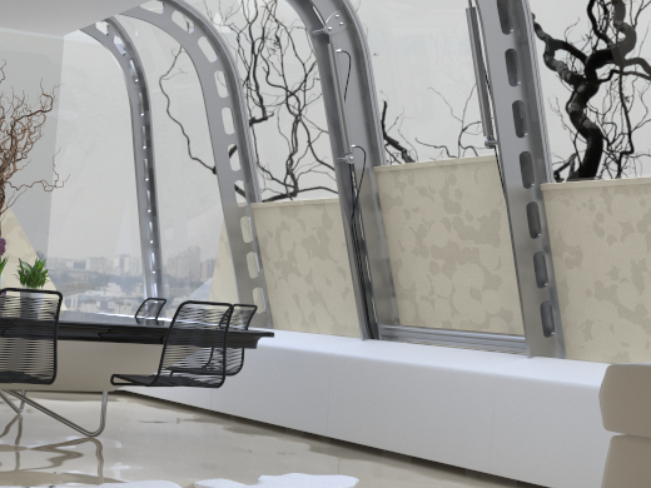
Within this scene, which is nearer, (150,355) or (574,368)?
(574,368)

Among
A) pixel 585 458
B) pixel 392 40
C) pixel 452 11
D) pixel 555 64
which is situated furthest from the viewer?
pixel 392 40

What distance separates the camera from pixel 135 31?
9.45m

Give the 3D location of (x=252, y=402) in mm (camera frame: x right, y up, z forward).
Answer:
(-553, -1195, 8335)

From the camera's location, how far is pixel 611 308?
630 centimetres

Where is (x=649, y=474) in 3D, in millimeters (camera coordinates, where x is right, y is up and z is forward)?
(732, -524, 2549)

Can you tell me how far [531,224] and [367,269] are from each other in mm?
1487

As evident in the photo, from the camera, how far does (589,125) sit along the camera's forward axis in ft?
20.5

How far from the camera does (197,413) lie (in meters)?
8.96

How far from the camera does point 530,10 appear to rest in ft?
21.1

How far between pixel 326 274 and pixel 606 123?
2.83 meters

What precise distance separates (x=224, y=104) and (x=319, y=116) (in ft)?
3.52

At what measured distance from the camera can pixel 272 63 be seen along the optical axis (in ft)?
27.8

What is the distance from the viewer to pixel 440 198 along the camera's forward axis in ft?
23.7

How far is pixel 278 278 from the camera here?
8.89 meters

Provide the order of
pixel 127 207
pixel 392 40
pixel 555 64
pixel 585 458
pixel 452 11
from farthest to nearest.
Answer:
1. pixel 127 207
2. pixel 392 40
3. pixel 452 11
4. pixel 555 64
5. pixel 585 458

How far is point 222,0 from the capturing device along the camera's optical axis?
8323mm

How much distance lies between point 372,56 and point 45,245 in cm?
413

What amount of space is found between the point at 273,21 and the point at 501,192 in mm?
2412

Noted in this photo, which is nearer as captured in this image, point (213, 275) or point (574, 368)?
point (574, 368)

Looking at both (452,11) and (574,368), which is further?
(452,11)

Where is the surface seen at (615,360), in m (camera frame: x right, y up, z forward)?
(1.63, -0.66, 6.35)

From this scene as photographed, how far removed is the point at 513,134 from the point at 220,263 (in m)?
3.78
